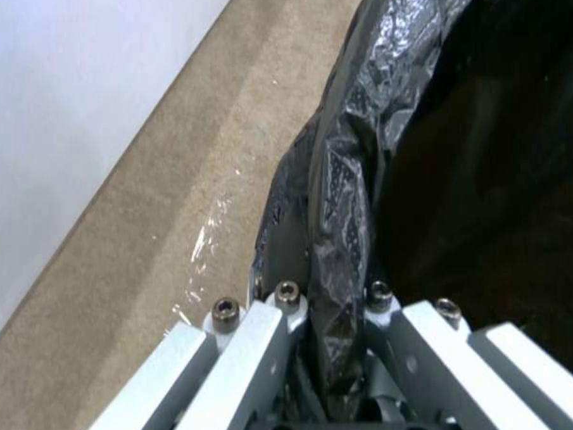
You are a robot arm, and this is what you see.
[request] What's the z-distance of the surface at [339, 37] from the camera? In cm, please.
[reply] 95.5
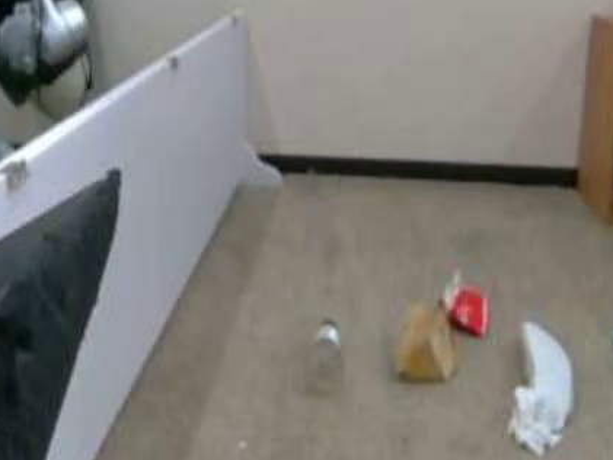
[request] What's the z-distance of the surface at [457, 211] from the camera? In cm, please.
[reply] 214.6
